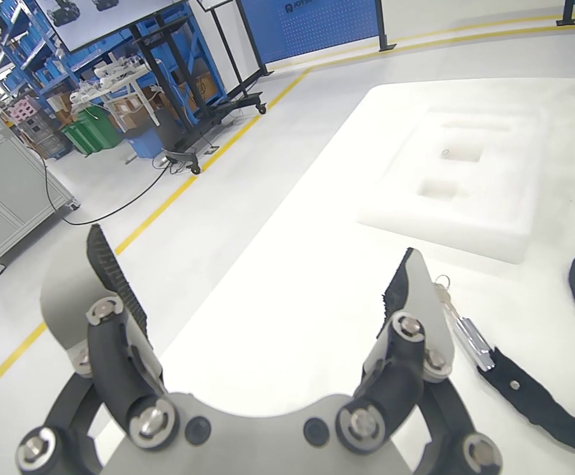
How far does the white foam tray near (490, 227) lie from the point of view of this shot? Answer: 320 mm
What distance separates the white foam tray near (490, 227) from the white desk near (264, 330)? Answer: 283 mm
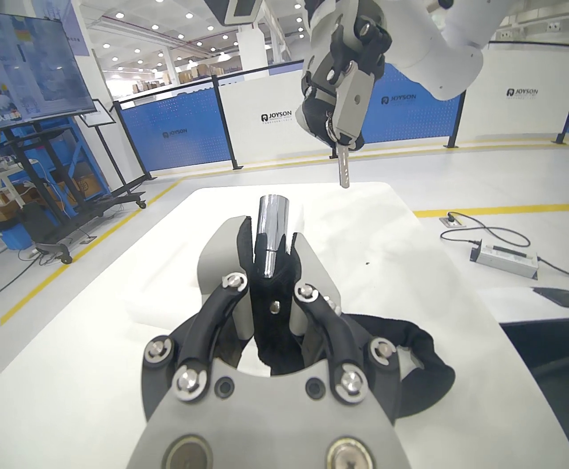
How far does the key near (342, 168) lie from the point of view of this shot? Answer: 162 mm
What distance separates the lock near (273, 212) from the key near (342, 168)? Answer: 75 mm
